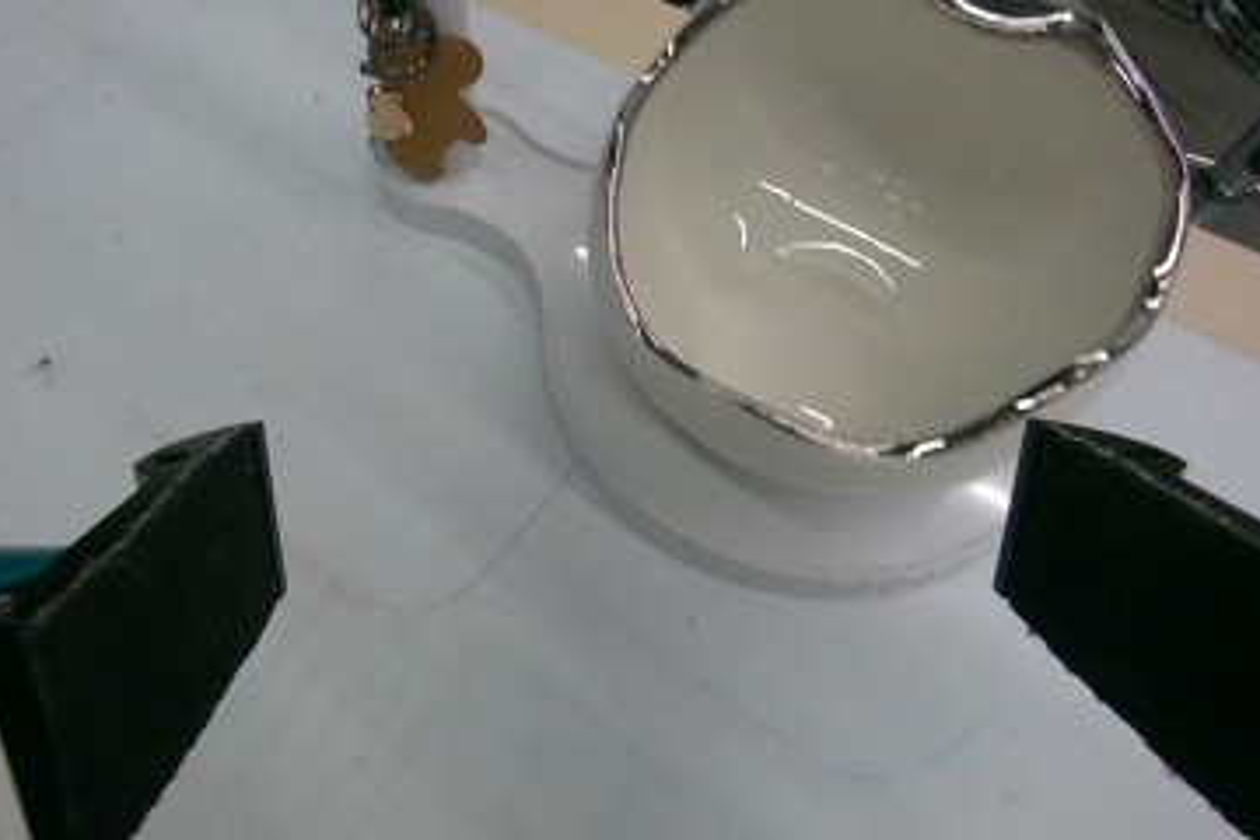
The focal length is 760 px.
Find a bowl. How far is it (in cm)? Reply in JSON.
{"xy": [894, 190], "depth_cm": 22.3}
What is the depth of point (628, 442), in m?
0.225
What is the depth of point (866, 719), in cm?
20.0
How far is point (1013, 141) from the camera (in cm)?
18.6
